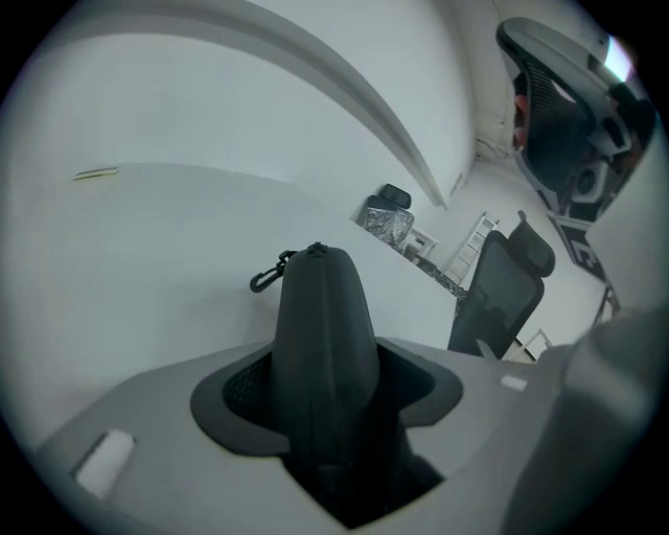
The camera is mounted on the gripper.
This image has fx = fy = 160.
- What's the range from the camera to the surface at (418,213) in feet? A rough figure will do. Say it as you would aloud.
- seven feet
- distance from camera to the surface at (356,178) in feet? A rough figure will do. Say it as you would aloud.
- four feet
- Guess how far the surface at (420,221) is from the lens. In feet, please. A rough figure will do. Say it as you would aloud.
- eight feet
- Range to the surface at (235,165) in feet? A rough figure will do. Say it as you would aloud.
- two feet
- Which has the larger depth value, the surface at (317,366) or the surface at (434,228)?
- the surface at (434,228)
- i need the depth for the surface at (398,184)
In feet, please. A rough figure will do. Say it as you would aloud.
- five feet
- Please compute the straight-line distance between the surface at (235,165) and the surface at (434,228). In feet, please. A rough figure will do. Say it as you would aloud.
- twelve feet
